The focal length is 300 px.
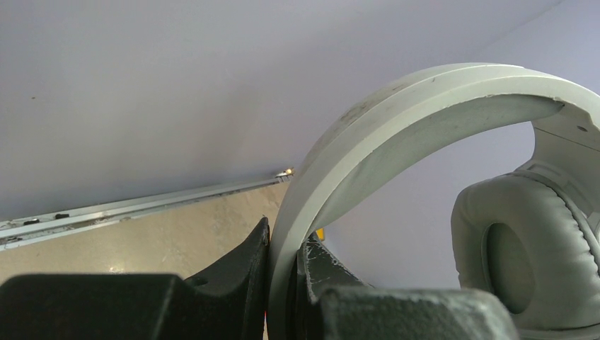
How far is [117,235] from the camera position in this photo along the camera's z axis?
453mm

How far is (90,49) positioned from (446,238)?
72.8 cm

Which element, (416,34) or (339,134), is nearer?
(339,134)

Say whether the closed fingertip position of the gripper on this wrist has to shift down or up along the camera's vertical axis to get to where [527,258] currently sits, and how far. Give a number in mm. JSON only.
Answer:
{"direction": "down", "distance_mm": 20}

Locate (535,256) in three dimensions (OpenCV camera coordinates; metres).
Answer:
(0.116, 0.042, 0.150)

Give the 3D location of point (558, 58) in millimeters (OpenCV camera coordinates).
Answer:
(478, -215, 566)

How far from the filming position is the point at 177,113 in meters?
0.358

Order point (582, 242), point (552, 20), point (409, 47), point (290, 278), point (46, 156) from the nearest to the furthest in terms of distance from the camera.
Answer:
point (290, 278) < point (582, 242) < point (46, 156) < point (409, 47) < point (552, 20)

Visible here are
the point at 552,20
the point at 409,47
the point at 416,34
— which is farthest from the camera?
the point at 552,20

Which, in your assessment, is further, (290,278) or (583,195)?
(583,195)

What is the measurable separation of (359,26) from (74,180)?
408mm

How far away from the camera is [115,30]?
219 millimetres

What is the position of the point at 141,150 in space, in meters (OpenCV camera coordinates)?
(-0.215, -0.030, 0.399)

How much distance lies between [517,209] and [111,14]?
27.9cm

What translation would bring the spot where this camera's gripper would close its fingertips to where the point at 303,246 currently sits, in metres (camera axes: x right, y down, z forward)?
(0.007, 0.000, -0.045)

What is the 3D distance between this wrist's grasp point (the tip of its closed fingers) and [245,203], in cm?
55.7

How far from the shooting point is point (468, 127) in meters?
0.111

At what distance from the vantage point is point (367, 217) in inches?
31.47

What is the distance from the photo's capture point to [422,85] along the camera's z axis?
0.103m

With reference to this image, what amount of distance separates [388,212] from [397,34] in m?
0.460

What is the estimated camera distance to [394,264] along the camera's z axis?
771mm

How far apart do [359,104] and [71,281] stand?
4.14 inches

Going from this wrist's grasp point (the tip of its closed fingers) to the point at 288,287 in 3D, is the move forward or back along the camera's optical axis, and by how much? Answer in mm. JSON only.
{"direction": "back", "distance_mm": 45}

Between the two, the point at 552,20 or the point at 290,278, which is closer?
the point at 290,278

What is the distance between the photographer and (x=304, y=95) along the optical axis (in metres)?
0.474

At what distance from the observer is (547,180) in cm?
15.4

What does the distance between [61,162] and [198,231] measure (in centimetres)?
26.4
